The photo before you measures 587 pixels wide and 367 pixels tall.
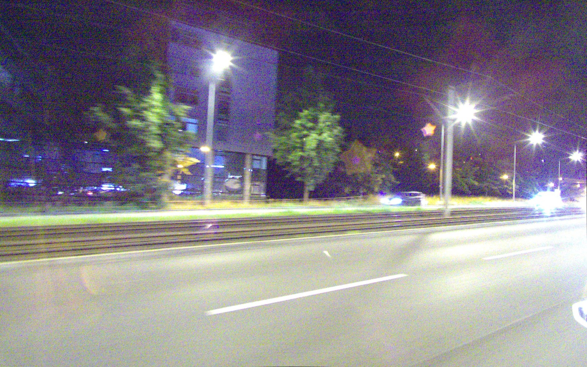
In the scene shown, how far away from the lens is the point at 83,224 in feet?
34.1

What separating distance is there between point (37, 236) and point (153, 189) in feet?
54.4

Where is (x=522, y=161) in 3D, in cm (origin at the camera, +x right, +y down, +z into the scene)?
(5518, -552, 7315)

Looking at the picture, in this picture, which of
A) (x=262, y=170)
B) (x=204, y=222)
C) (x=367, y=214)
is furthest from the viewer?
(x=262, y=170)

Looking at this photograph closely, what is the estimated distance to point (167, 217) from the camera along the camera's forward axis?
12.7m

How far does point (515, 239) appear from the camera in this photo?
8.72 meters

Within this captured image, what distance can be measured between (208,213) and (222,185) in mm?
26036

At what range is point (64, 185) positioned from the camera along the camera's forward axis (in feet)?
142

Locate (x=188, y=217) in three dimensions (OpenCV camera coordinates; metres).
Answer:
(-4.60, 1.30, 12.96)

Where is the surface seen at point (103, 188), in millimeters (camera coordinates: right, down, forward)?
(-29138, 457, 45586)

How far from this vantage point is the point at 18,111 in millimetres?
39303

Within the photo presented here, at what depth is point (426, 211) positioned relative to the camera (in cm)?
1775

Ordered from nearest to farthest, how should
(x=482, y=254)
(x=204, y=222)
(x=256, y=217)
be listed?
(x=482, y=254), (x=204, y=222), (x=256, y=217)

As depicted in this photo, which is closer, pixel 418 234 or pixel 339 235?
pixel 339 235

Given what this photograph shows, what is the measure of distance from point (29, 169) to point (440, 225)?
42017mm

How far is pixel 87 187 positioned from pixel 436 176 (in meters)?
57.6

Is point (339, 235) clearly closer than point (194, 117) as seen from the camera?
Yes

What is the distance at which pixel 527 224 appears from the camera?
12547 millimetres

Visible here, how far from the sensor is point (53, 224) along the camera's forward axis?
393 inches

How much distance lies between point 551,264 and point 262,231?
23.8ft

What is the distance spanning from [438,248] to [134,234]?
781 centimetres

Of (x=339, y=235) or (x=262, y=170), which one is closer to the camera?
(x=339, y=235)

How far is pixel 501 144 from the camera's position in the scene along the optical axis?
63.9 m
